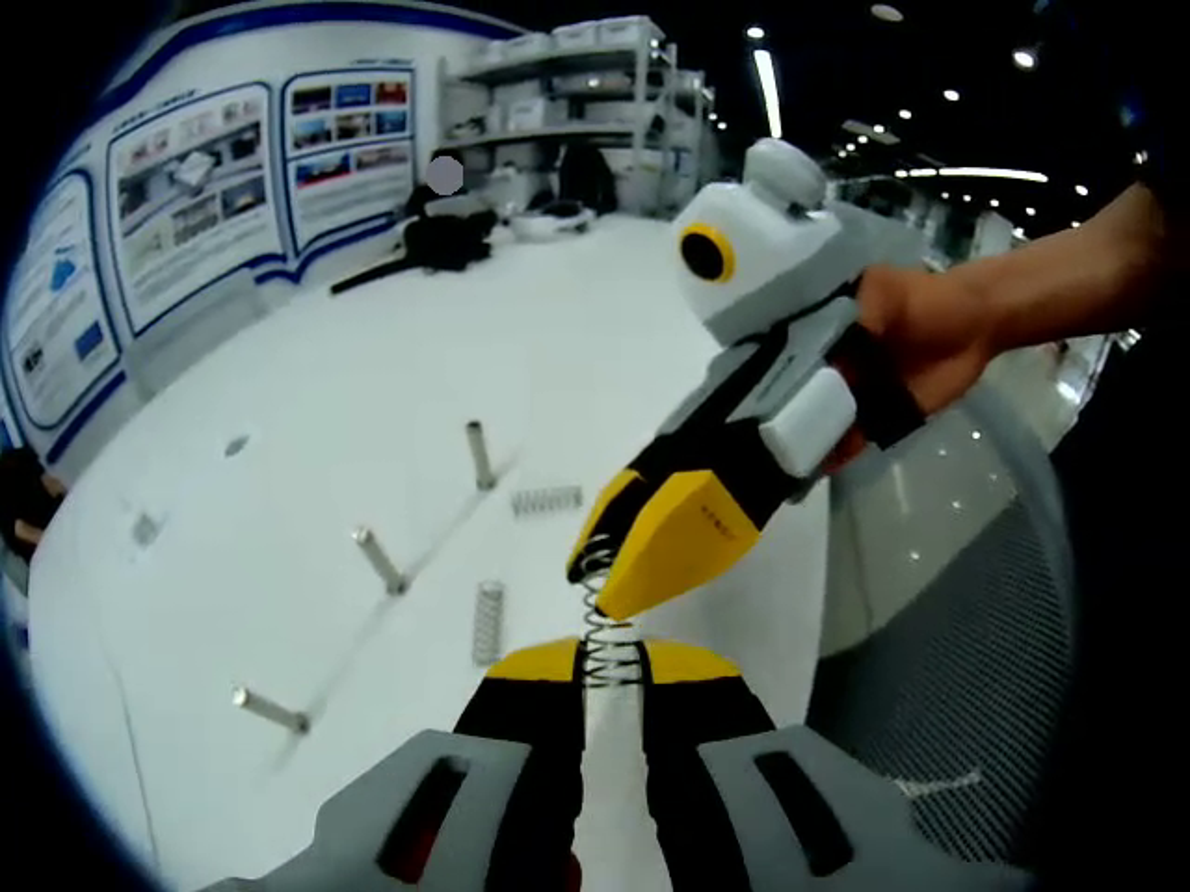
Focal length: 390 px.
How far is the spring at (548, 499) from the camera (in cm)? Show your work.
True size ≈ 5.2 cm
Opposite edges: (511, 503), (581, 496)
Apparent size = √((581 − 511)² + (503 − 496)²) = 70 px
Depth = focal length × true size ÷ apparent size = 390 × 5.2 ÷ 70 = 29.0 cm
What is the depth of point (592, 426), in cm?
35.6
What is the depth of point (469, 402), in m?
0.382
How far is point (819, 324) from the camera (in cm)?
12.2
